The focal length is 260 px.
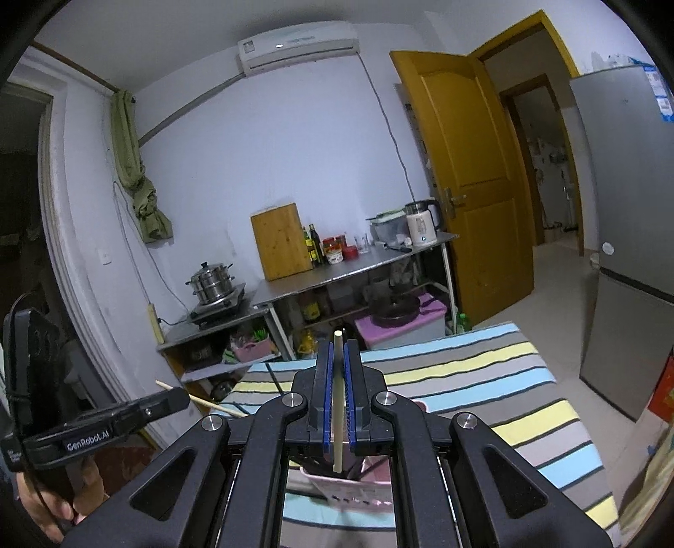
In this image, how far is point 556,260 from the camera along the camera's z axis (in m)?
2.015

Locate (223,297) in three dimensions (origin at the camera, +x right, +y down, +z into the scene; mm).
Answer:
(-618, 82, 1339)

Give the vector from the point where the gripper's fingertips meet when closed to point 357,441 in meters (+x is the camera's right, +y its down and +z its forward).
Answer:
(0.005, 0.009, -0.065)

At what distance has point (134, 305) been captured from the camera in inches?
43.94

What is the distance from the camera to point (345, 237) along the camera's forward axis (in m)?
1.690

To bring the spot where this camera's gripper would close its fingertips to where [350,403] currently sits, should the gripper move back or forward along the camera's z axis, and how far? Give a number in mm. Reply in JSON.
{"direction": "back", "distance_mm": 51}

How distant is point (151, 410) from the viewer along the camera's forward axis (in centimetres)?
13.3

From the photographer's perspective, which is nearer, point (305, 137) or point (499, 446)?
point (499, 446)

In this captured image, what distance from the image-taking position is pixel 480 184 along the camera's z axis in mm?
1402

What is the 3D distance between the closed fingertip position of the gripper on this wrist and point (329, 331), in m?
1.647

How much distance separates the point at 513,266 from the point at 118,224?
2.698 metres

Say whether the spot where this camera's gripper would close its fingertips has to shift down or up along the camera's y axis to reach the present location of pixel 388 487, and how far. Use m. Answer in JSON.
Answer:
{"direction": "down", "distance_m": 0.178}

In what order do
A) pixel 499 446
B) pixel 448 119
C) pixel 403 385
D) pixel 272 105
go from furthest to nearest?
pixel 272 105 > pixel 448 119 > pixel 403 385 > pixel 499 446

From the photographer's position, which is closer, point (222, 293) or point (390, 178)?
point (222, 293)

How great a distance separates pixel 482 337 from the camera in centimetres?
53.5

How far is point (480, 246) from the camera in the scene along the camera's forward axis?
150.8 centimetres

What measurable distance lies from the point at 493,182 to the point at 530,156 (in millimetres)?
1890

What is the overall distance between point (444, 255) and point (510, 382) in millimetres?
1111

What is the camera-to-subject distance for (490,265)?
1.559 metres

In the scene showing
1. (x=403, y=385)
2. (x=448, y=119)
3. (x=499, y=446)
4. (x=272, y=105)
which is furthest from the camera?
(x=272, y=105)

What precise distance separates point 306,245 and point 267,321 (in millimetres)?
562

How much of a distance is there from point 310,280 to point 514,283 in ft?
5.046

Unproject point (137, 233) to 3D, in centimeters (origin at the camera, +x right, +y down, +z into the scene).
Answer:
(-128.2, -32.2, 130.2)

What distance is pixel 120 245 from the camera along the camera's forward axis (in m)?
1.110

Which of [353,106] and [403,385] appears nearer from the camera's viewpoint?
[403,385]

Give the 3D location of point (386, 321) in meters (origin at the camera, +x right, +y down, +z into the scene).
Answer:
(0.290, 0.222, 1.454)

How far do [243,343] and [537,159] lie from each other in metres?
3.907
